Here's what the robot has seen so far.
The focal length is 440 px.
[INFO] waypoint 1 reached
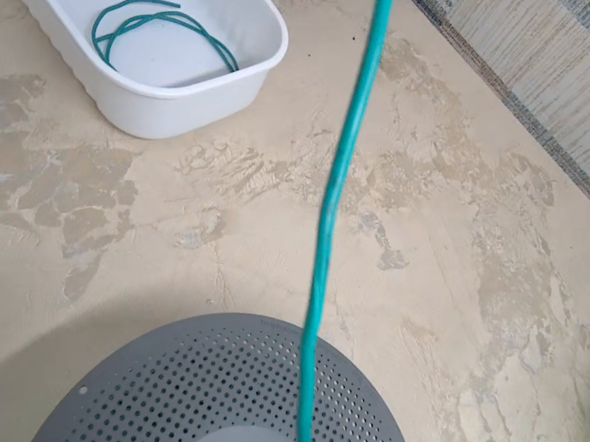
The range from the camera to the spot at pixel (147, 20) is 0.41 m.
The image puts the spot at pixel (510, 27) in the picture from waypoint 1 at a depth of 0.59 m.
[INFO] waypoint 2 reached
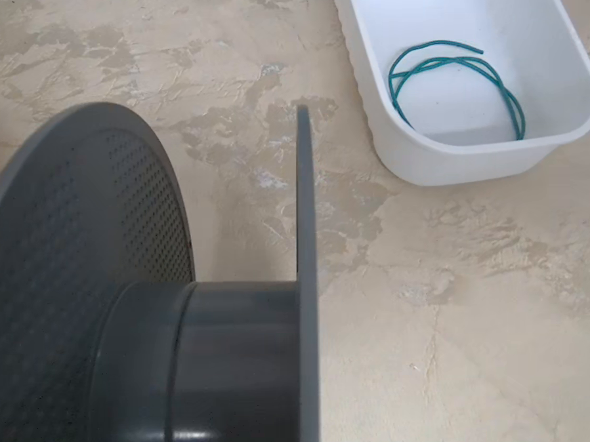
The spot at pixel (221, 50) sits 0.39 m from the camera.
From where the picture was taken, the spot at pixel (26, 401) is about 0.09 m away.
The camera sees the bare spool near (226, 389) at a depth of 0.12 m.
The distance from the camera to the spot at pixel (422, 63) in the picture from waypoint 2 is 0.39 m.
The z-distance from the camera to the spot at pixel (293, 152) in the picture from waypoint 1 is 0.41 m.
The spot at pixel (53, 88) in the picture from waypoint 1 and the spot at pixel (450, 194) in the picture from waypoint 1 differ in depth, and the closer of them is the spot at pixel (53, 88) in the picture from waypoint 1.
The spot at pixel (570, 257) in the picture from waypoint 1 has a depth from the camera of 0.48 m.
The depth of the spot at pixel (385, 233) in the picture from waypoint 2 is 0.33 m.
